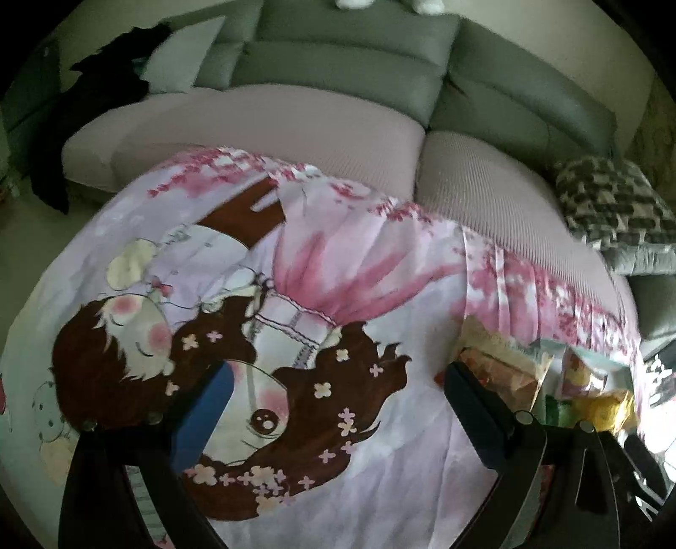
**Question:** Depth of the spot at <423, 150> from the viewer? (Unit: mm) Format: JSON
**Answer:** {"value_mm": 578}

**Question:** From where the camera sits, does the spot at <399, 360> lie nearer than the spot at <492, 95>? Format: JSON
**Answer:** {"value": true}

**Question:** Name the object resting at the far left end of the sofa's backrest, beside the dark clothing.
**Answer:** It is a light grey cushion.

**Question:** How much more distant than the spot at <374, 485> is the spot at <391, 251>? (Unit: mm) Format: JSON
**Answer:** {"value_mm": 121}

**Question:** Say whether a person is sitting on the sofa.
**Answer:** No, nobody is.

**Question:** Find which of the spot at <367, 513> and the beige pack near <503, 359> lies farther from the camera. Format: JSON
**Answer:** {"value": "beige pack near <503, 359>"}

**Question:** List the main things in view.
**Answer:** There is a sofa with cushions, dark clothing, a table covered by a pink cloth with cartoon girls, some packaged items in and beside a tray, and the dark gripper jaws.

